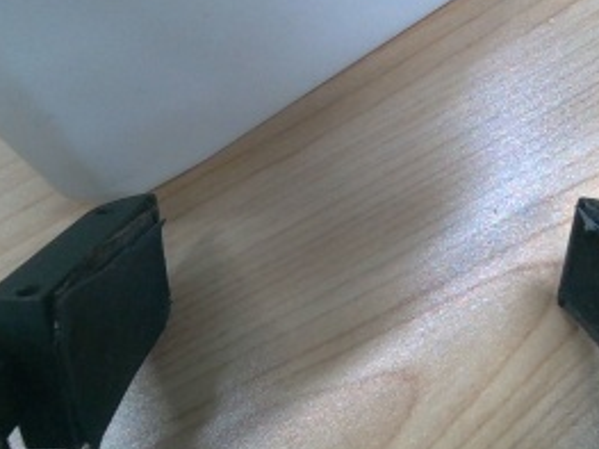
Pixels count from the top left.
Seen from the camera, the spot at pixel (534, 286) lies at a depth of one hundred millimetres.
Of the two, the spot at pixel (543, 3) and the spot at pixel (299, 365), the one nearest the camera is the spot at pixel (299, 365).
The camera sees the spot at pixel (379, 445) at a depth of ninety millimetres.
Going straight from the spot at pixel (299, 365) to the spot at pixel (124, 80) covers sixty-two millimetres.
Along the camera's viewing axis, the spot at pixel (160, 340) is ninety-eight millimetres out.
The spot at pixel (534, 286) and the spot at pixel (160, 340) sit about seventy-seven millimetres from each other.
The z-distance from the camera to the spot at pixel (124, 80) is ninety-one millimetres.
